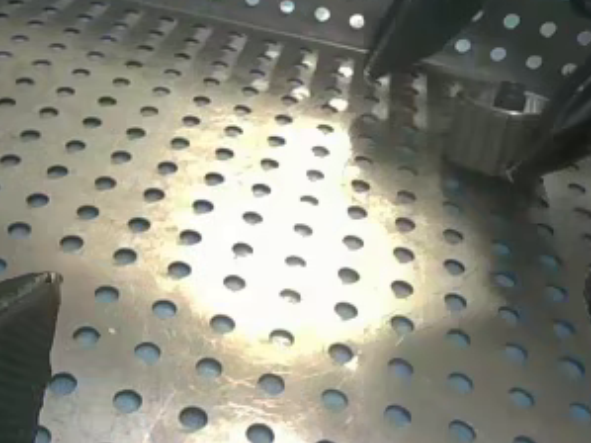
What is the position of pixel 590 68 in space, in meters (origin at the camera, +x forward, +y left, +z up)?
(0.234, -0.086, 0.045)

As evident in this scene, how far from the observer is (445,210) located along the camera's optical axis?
244 millimetres

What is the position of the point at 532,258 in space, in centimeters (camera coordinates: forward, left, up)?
(23.1, -6.9, -1.1)

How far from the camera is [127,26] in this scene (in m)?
0.30

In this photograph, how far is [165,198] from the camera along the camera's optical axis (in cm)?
22.3

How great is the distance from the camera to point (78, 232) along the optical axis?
20.5cm

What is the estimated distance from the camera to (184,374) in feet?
0.57

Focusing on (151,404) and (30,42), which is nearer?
(151,404)

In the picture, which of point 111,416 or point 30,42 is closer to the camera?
point 111,416

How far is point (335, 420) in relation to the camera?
0.563 feet

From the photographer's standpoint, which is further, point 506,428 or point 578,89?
point 578,89

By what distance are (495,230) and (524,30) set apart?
4.50 inches

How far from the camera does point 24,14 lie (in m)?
0.29

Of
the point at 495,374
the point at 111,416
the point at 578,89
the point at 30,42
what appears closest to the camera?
the point at 111,416

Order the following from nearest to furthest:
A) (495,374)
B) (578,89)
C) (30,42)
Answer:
(495,374) < (578,89) < (30,42)

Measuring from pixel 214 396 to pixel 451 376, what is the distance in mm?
59

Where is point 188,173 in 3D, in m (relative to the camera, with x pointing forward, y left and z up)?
(0.235, 0.033, 0.015)

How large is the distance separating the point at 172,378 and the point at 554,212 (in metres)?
0.14

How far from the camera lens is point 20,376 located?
8.7 centimetres

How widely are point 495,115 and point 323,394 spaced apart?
4.85 inches

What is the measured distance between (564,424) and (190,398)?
86 mm

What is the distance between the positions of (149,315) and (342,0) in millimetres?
181

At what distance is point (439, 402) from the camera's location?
181 millimetres
